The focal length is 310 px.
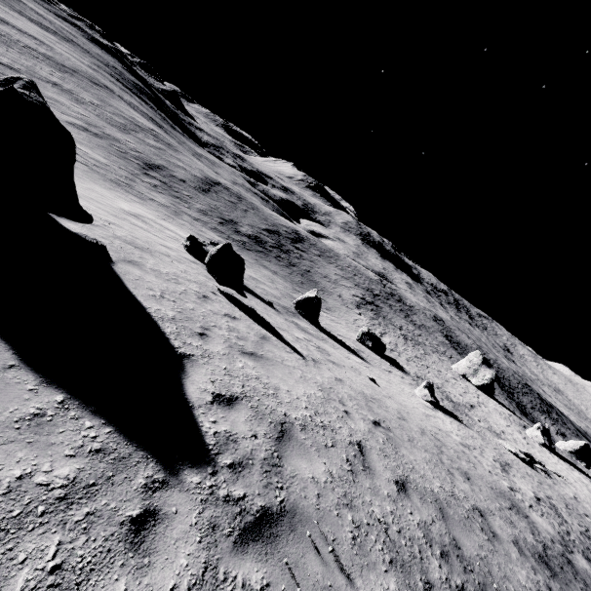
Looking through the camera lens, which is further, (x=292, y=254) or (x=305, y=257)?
(x=305, y=257)

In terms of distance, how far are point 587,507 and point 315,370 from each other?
22.0 m

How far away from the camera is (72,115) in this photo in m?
37.2

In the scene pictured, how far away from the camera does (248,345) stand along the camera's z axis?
311 inches

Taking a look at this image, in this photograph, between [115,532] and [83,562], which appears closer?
[83,562]

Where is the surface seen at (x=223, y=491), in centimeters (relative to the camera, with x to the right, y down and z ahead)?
(-82, 226, 365)

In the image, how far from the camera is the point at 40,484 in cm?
264

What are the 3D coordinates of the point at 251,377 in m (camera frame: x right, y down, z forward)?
(-0.89, 1.67, 6.37)

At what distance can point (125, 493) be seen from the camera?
298cm

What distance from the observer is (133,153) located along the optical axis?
129 feet

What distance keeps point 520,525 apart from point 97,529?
37.6ft

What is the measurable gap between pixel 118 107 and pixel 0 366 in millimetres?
73249

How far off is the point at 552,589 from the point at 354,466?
5779 mm

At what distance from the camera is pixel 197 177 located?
51229 millimetres

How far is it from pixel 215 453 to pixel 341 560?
2014 millimetres

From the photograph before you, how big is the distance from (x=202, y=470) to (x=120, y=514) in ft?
3.34

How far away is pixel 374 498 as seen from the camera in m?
5.39

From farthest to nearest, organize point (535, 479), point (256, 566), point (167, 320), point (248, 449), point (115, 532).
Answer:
point (535, 479) → point (167, 320) → point (248, 449) → point (256, 566) → point (115, 532)

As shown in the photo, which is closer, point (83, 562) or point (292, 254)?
point (83, 562)

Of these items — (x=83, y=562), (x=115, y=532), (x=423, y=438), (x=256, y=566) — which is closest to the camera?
(x=83, y=562)

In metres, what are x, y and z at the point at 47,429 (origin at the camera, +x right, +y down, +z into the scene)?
(-2.36, 1.28, 3.04)

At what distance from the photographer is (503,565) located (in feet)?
20.8

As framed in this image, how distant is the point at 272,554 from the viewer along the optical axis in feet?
11.0
